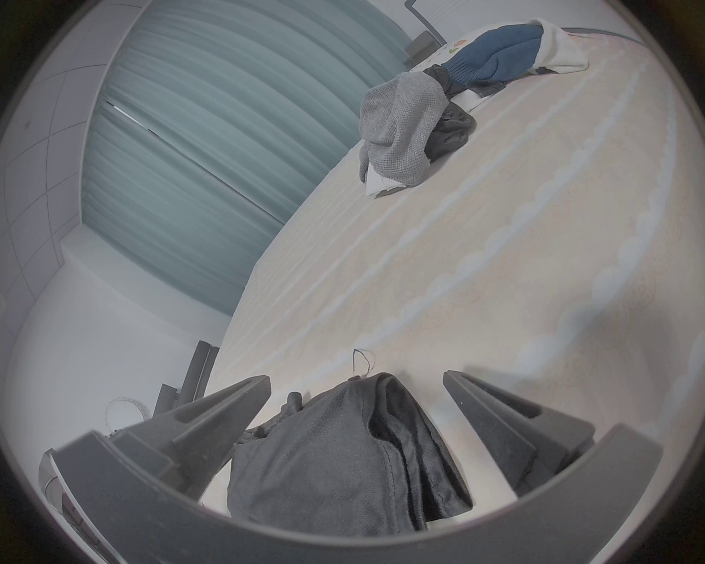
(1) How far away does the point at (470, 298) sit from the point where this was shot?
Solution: About 11.5 cm.
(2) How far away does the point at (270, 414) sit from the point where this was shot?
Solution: About 22.0 cm.
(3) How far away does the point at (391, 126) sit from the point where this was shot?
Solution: About 20.1 cm.
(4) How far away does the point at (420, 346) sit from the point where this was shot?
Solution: About 12.6 cm.
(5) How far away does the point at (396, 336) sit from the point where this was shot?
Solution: About 14.6 cm.
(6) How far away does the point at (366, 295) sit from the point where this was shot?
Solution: About 20.0 cm.
